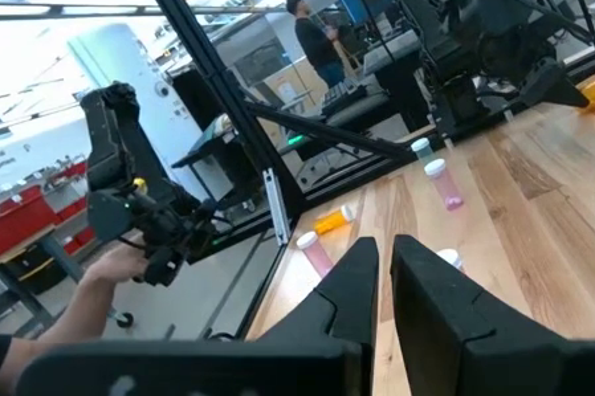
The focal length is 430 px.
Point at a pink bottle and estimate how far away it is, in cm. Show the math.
Pixel: (435, 170)
Edge pixels: (432, 161), (455, 207)
Size in the image = √((455 - 432)² + (207 - 161)²) = 51 px
Real size ≈ 6.2 cm
Depth = focal length × real size / size in the image = 430 × 6.2 / 51 = 52.3 cm
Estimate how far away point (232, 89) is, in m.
0.760
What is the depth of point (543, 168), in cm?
49.2
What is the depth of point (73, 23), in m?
3.429
